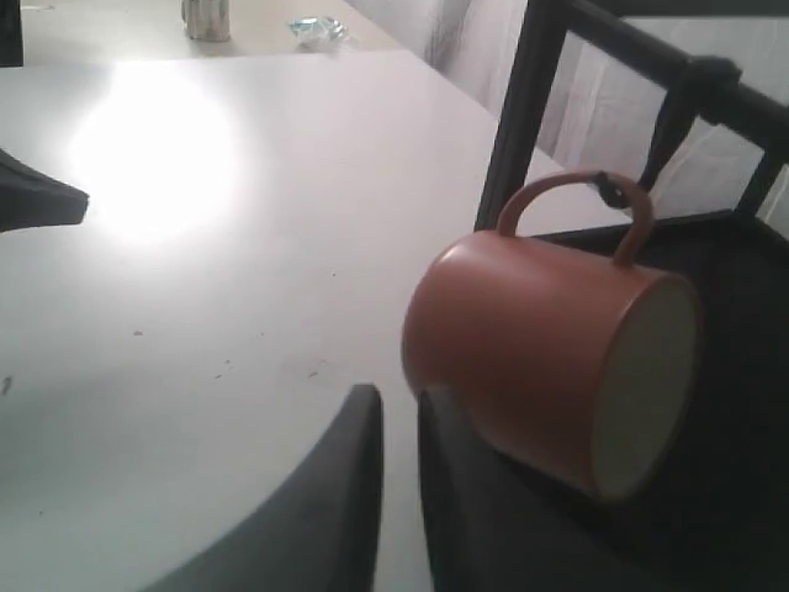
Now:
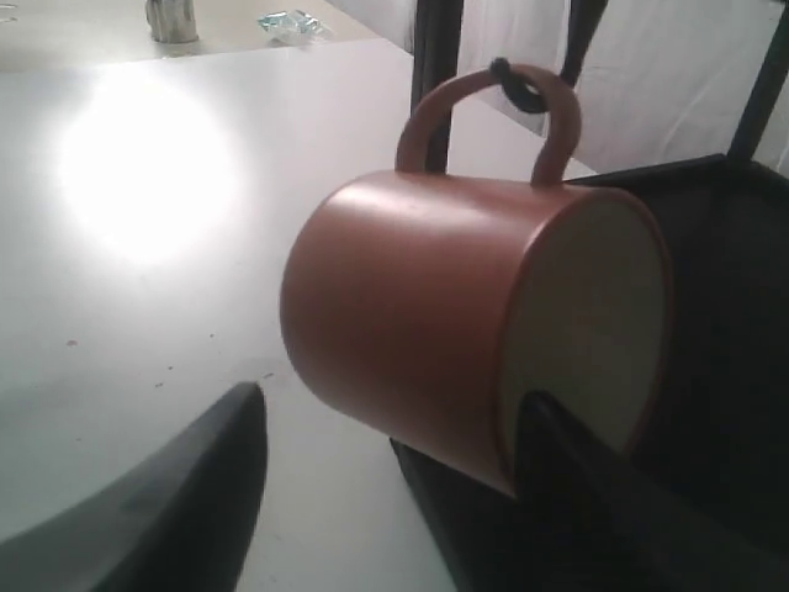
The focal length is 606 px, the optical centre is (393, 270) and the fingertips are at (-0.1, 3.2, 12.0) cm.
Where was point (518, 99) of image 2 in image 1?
[608, 198]
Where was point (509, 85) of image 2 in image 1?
[605, 189]
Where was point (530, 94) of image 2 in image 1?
[616, 195]
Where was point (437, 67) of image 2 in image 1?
[517, 152]
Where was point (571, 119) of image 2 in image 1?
[647, 216]
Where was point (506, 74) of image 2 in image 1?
[604, 183]
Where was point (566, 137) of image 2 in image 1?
[642, 230]
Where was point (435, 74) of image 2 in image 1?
[515, 157]
